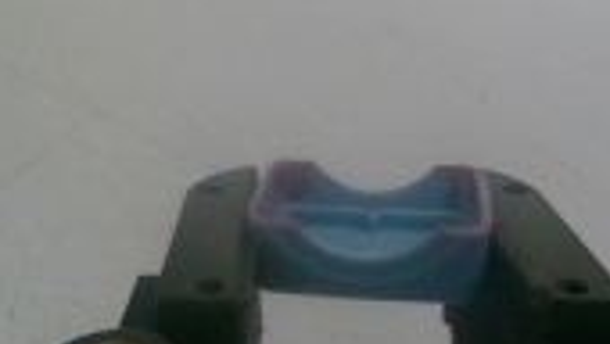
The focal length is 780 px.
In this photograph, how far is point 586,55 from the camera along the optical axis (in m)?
0.25

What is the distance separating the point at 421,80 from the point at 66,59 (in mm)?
101

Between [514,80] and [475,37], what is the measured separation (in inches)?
0.88

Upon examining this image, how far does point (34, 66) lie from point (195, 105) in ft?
0.15

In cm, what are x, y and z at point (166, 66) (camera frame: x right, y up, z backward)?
(-3.9, 2.9, -21.7)

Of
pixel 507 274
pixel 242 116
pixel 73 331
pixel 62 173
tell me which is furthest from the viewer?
pixel 242 116

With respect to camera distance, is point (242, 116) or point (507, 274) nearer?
point (507, 274)

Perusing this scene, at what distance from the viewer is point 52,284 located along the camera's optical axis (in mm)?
161

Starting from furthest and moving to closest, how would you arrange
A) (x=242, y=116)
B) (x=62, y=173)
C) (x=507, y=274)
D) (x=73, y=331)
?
(x=242, y=116) → (x=62, y=173) → (x=73, y=331) → (x=507, y=274)

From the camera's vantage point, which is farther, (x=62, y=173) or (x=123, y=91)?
(x=123, y=91)

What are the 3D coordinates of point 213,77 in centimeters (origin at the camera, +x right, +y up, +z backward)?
(-2.5, 2.6, -21.7)

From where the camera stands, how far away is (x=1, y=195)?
0.18 meters

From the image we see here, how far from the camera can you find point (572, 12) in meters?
0.27

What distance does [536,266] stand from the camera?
0.07 m

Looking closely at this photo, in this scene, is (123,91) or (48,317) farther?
(123,91)

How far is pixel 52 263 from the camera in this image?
16.5cm

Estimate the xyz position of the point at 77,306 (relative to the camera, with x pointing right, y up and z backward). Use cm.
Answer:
(-4.7, -2.8, -15.8)

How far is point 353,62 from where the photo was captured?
0.755ft

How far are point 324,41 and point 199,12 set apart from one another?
39mm

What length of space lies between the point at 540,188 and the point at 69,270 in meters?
0.12

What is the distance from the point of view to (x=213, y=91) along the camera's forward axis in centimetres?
21.2

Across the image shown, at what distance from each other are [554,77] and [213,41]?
10.3 cm

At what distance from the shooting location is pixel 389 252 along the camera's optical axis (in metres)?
0.08
